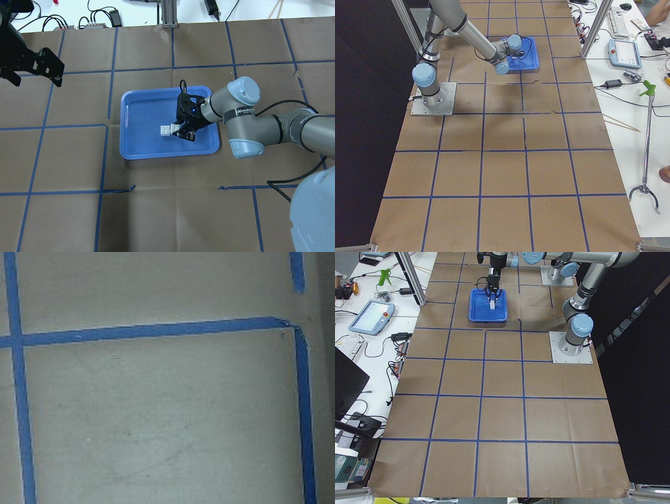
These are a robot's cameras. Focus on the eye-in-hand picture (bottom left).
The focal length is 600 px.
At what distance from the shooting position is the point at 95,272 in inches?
20.44

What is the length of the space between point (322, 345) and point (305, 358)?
0.018 metres

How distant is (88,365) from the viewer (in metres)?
0.527

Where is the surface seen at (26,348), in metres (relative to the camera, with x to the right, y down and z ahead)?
(-0.119, -0.026, 0.534)

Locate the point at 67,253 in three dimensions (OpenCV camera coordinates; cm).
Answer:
(-8.4, -10.5, 52.1)

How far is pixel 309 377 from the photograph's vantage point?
500mm

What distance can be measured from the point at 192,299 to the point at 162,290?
0.027 m

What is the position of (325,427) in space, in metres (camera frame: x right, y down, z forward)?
(0.133, 0.042, 0.501)

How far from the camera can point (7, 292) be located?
0.532m

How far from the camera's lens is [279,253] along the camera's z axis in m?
0.494

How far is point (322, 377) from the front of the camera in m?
0.498

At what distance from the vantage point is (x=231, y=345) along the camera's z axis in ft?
1.664

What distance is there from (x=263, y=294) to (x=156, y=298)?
0.297 ft

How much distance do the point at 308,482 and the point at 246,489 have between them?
0.173ft

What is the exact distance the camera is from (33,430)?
0.540m

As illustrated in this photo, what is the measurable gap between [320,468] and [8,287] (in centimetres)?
30.7

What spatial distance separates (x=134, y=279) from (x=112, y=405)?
109 millimetres

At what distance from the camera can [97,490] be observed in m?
0.536
